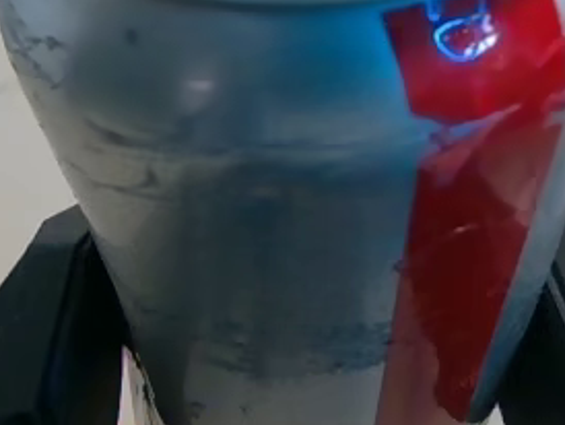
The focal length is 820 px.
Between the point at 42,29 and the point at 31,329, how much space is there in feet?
0.113

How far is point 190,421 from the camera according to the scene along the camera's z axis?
0.093 m

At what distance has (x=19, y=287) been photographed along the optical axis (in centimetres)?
8.9

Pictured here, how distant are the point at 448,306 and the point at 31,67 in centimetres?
4.3

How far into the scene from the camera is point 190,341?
8.1cm

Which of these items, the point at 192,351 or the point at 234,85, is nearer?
the point at 234,85

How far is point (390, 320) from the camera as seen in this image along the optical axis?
7.6cm

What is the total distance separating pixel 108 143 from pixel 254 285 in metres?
0.018

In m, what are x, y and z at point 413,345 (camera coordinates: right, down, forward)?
(0.012, 0.013, 0.080)

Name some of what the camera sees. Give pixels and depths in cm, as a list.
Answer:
- bottle (312, 157): 6.0 cm

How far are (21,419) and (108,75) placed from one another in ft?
0.118

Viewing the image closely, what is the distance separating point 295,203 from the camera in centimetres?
6.3

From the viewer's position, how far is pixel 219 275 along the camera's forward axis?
0.071 meters

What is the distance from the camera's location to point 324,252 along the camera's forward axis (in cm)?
6.7

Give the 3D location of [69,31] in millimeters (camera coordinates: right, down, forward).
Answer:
(-16, -14, 61)

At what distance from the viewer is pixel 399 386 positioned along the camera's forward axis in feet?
0.276
